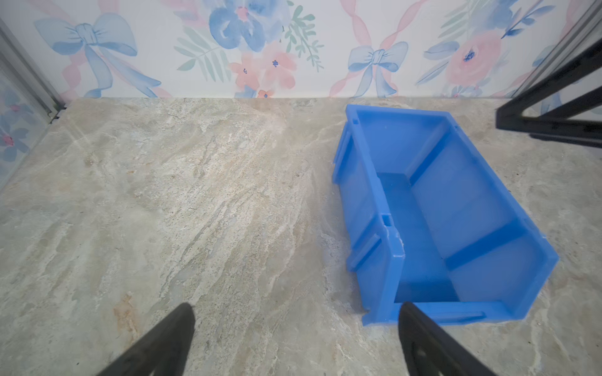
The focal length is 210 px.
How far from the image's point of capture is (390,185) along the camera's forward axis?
35.8 cm

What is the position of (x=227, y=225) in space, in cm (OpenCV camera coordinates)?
(-9.5, 4.3, 29.0)

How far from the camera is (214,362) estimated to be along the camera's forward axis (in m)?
0.20

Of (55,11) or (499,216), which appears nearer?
(499,216)

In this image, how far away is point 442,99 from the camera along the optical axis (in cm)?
54.6

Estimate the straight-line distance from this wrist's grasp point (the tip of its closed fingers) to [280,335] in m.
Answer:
0.16

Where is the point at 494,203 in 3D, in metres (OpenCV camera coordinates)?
(0.212, 0.011, 0.225)

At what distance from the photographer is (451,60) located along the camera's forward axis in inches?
20.73

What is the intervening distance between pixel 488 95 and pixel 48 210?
100.9 centimetres

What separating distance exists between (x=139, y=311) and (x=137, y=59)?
42.0 cm

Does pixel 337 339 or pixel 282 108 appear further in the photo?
pixel 282 108

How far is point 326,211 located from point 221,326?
0.19 meters

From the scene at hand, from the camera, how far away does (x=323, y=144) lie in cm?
40.3

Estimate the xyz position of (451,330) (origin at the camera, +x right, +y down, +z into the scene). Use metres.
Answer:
(0.176, 0.147, 0.239)

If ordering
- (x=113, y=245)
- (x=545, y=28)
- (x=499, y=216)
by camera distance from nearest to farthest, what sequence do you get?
(x=499, y=216) < (x=113, y=245) < (x=545, y=28)

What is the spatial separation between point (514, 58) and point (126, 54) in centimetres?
91.2

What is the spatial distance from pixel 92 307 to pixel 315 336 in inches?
9.32

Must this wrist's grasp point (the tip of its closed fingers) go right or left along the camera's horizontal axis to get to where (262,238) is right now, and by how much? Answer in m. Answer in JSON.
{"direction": "left", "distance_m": 0.045}

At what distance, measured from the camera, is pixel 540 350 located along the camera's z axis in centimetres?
23.7

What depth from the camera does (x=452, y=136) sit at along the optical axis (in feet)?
0.93

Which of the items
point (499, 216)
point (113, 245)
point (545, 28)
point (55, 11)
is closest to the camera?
point (499, 216)

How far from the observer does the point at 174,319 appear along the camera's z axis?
80 mm

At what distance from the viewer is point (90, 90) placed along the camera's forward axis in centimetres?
42.0

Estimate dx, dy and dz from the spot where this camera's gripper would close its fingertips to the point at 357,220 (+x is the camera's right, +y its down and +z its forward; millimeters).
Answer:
(74, -19, 159)

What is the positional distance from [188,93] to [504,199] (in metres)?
0.55

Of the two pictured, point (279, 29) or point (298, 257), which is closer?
point (298, 257)

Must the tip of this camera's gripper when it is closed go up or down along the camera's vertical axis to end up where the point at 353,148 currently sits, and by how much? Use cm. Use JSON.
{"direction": "up", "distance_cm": 10.3}
